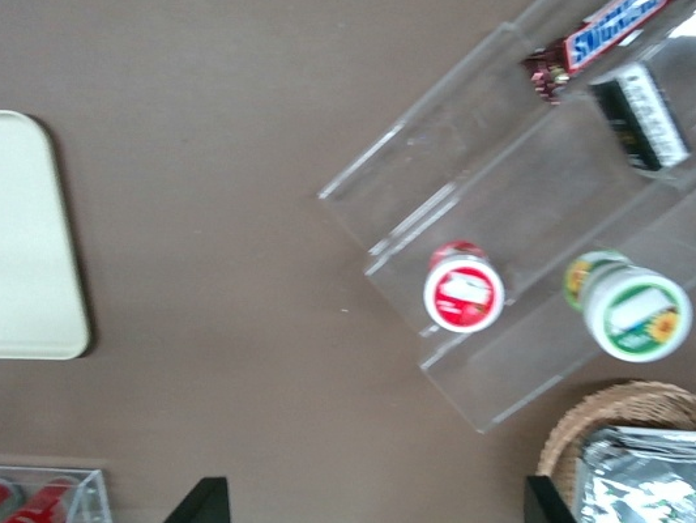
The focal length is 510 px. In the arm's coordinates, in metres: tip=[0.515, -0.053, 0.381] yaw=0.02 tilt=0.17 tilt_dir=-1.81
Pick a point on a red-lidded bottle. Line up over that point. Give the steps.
Red-lidded bottle: at (462, 290)
Where the gripper would land: (417, 251)
Offset right in the picture: about 0.038 m
Offset up in the picture: about 0.002 m
Picture right, in the arm's axes = (cos(yaw), sin(yaw)) = (cos(0.02), sin(0.02)) = (1.000, 0.020)
Picture up, in the arm's axes = (-sin(yaw), cos(yaw)) = (-0.020, 1.000)
Move = offset right * picture right + offset up * picture up = 0.038 * (1.000, 0.020) + 0.002 * (-0.020, 1.000) = (0.038, 0.003) m
Goal = tip + move = (0.515, -0.053) + (0.038, 0.003) = (0.553, -0.050) m
Distance to move = sqrt(0.038^2 + 0.003^2) = 0.038 m
Lined up already (within 0.02 m)? 0.038 >= 0.02, so no
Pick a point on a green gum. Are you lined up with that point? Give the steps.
Green gum: at (636, 310)
Where the gripper would land: (417, 251)
Offset right in the picture: about 0.137 m
Offset up in the picture: about 0.005 m (as if seen from straight overhead; perspective puts the point's pixel below the landing spot)
Picture right, in the arm's axes = (cos(yaw), sin(yaw)) = (cos(0.02), sin(0.02)) = (1.000, 0.020)
Picture up, in the arm's axes = (-sin(yaw), cos(yaw)) = (-0.020, 1.000)
Move = offset right * picture right + offset up * picture up = 0.137 * (1.000, 0.020) + 0.005 * (-0.020, 1.000) = (0.137, 0.008) m
Goal = tip + move = (0.515, -0.053) + (0.137, 0.008) = (0.652, -0.045) m
Distance to move = sqrt(0.137^2 + 0.008^2) = 0.137 m
Lined up (within 0.02 m)? 0.137 >= 0.02, so no
